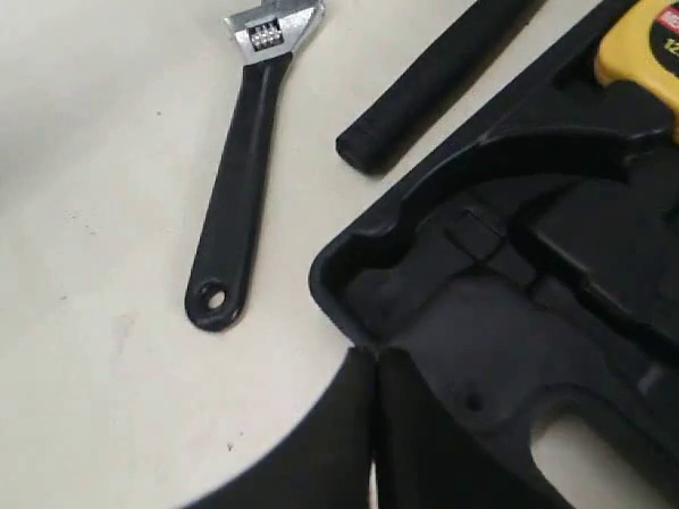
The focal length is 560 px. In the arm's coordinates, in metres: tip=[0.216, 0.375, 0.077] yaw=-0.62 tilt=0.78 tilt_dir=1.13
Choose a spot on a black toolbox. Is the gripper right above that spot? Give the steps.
Black toolbox: pixel (332, 272)
Going straight down, the gripper lands at: (401, 441)
Offset right in the picture: about -0.023 m
Offset up in the picture: about 0.058 m
Picture right, in the arm's axes = (cos(yaw), sin(yaw)) = (cos(-0.62), sin(-0.62)) = (0.814, -0.581)
Picture up, in the arm's axes = (-sin(yaw), cos(yaw)) = (0.581, 0.814)
Move = offset right * picture right + offset up * picture up = -0.023 * (0.814, -0.581) + 0.058 * (0.581, 0.814) = (0.015, 0.061) m
New position = tip + move = (0.216, 0.375) + (0.015, 0.061) = (0.231, 0.436) m
Length of the move = sqrt(0.015^2 + 0.061^2) = 0.063 m
Lined up (within 0.02 m)? 0.063 >= 0.02, so no
